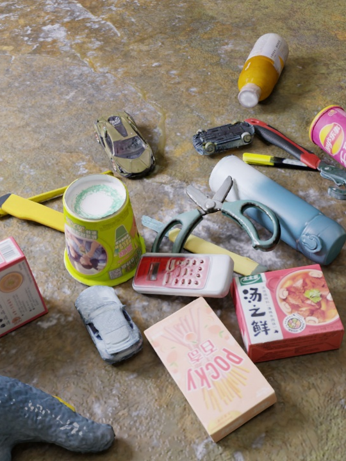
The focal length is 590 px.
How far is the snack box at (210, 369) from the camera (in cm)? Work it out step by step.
Edges: (175, 311), (248, 421)
Actual size across the view ≈ 15.0 cm
Size in pixels = √((248 − 175)² + (421 − 311)²) = 132 px
Distance = focal length × actual size ÷ size in pixels = 590 × 15.0 ÷ 132 = 67.0 cm
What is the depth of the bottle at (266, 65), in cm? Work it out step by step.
Edges: (278, 34), (245, 106)
Actual size across the view ≈ 14.6 cm
Size in pixels = √((278 − 245)² + (106 − 34)²) = 79 px
Distance = focal length × actual size ÷ size in pixels = 590 × 14.6 ÷ 79 = 109.0 cm
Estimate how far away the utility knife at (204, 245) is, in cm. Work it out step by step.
Edges: (141, 221), (263, 272)
Actual size across the view ≈ 18.3 cm
Size in pixels = √((263 − 141)² + (272 − 221)²) = 132 px
Distance = focal length × actual size ÷ size in pixels = 590 × 18.3 ÷ 132 = 81.8 cm
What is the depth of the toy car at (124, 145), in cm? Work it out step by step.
Edges: (108, 115), (141, 177)
Actual size across the view ≈ 11.5 cm
Size in pixels = √((141 − 108)² + (177 − 115)²) = 70 px
Distance = focal length × actual size ÷ size in pixels = 590 × 11.5 ÷ 70 = 96.9 cm
